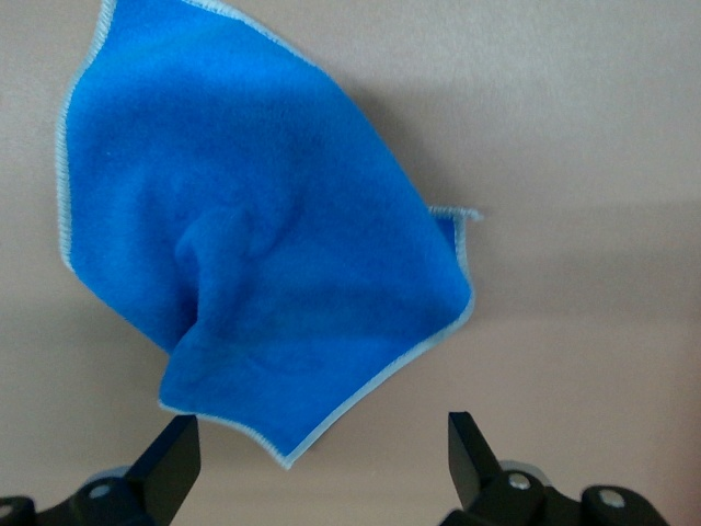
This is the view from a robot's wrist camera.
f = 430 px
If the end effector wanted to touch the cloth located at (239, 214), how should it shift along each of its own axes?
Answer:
5.0 cm left; 7.9 cm up; 7.5 cm forward
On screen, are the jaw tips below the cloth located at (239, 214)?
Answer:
yes
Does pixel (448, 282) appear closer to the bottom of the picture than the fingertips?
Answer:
no
